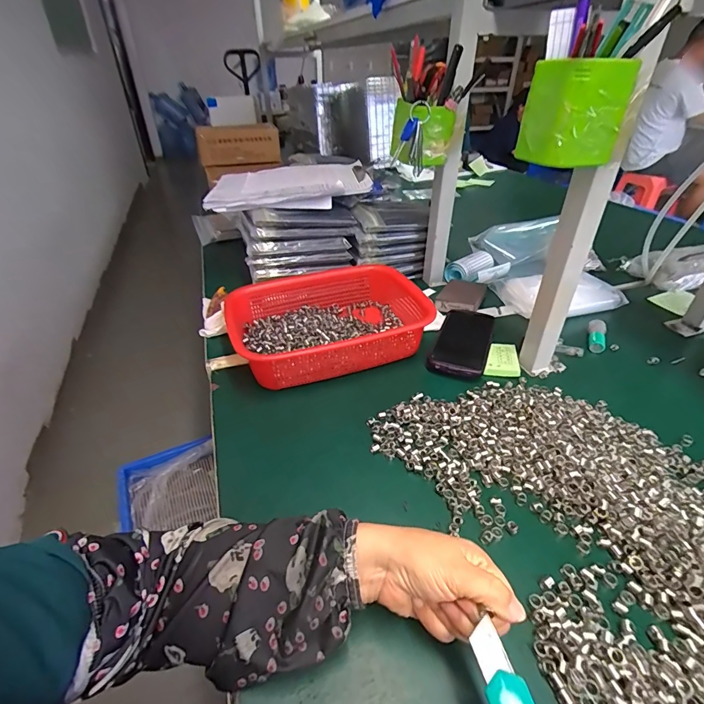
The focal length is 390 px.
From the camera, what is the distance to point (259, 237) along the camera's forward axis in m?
0.69

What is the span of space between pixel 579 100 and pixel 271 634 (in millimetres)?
494

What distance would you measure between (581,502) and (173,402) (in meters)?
2.01

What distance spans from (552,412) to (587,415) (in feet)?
0.14

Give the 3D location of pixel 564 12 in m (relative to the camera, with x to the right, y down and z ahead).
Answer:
(0.197, -0.314, 0.363)

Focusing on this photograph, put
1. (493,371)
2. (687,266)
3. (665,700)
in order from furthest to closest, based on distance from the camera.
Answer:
1. (687,266)
2. (493,371)
3. (665,700)

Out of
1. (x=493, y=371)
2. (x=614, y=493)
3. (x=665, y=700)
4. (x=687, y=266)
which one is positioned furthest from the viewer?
(x=687, y=266)

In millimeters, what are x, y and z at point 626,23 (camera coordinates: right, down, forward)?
(221, -264, 316)

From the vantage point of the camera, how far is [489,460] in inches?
17.04

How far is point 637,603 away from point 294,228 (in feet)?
2.20

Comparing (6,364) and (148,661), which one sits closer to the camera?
(148,661)

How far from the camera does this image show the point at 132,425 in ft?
6.10

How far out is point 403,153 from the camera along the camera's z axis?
59.8 centimetres

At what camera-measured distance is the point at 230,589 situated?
0.28 metres

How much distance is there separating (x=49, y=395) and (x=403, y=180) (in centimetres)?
171.2

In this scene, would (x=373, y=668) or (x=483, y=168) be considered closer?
(x=373, y=668)

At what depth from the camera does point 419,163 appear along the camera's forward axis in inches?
24.23

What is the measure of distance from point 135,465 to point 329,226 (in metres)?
0.92

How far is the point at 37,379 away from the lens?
1.49 meters

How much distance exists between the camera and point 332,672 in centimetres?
29.0

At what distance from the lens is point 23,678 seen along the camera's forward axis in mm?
192

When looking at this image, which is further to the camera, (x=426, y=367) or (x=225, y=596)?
(x=426, y=367)

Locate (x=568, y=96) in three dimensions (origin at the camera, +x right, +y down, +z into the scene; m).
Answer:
(0.188, -0.222, 0.342)
